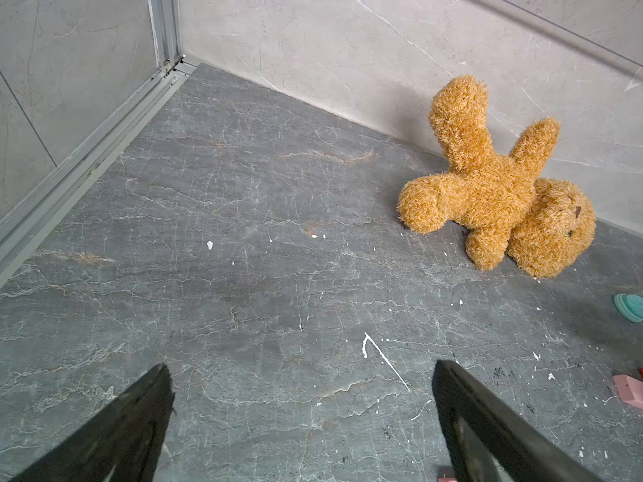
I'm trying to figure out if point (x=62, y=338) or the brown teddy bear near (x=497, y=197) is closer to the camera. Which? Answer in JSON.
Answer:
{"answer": "point (x=62, y=338)"}
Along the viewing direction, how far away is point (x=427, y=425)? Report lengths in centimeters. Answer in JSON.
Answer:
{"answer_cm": 27.9}
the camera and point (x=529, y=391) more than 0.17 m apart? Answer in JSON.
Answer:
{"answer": true}
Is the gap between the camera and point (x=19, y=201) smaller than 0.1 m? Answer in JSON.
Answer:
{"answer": false}
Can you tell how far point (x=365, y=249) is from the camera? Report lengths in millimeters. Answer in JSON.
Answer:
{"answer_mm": 364}
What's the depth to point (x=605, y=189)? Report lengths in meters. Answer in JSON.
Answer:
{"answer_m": 0.587}
